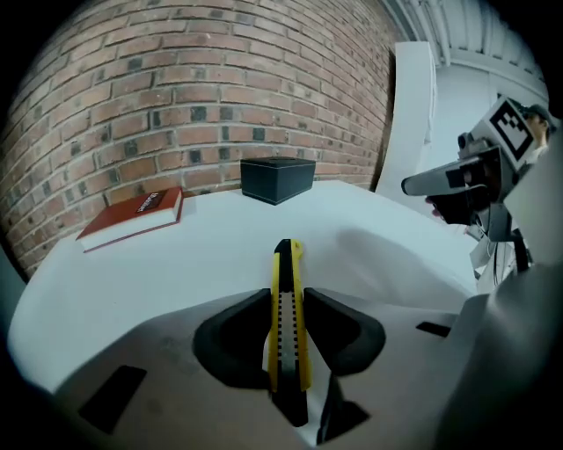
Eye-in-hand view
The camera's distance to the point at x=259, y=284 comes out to 0.138 metres.
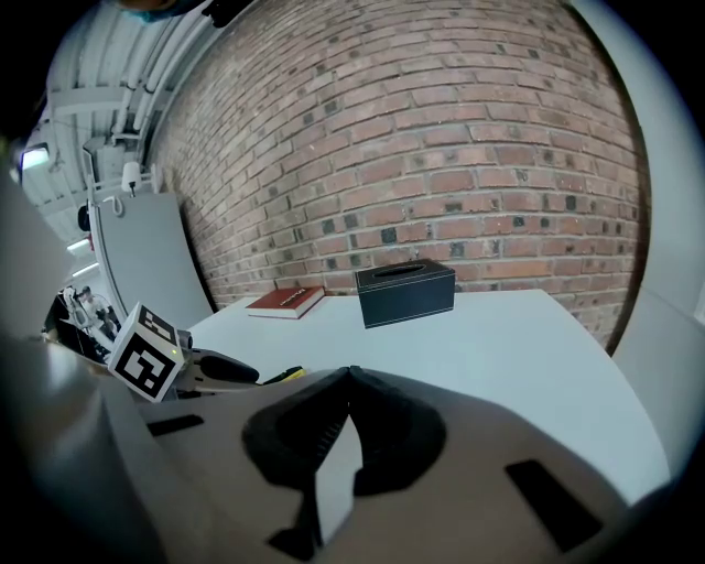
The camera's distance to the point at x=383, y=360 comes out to 0.257 metres.
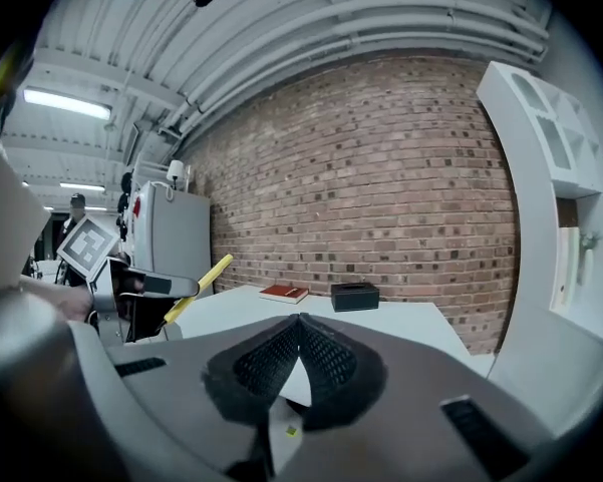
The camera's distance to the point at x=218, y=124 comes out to 1.330 metres.
